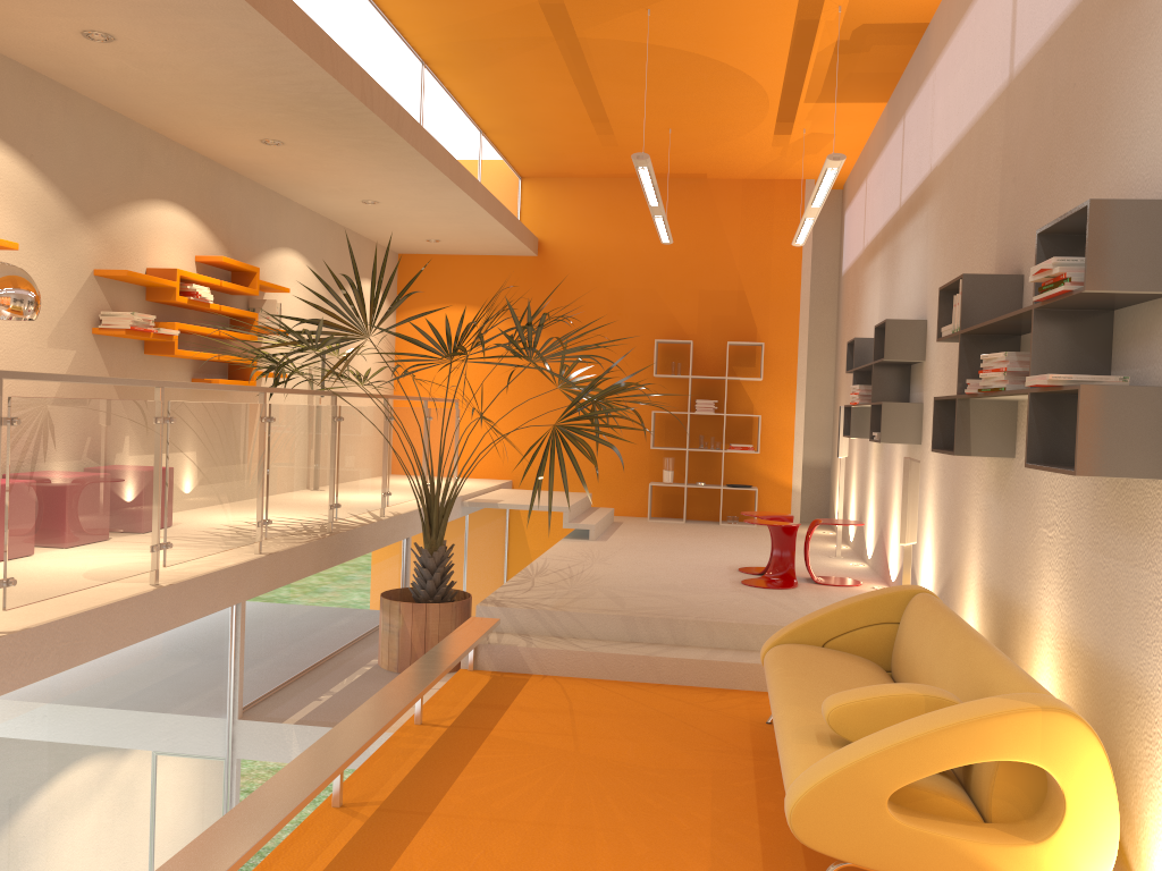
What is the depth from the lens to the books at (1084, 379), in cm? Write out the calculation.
Edge pixels: (1026, 379), (1129, 379)
Physical size across the view: about 31.8 cm
Size in the image = 1129 - 1026 = 103 px
Focal length: about 1010 px
Depth = focal length * physical size / size in the image = 1010 * 31.8 / 103 = 311.8 cm
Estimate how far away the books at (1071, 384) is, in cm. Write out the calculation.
Edge pixels: (1025, 382), (1129, 382)
Physical size across the view: about 31.9 cm
Size in the image = 1129 - 1025 = 104 px
Depth = focal length * physical size / size in the image = 1010 * 31.9 / 104 = 309.8 cm
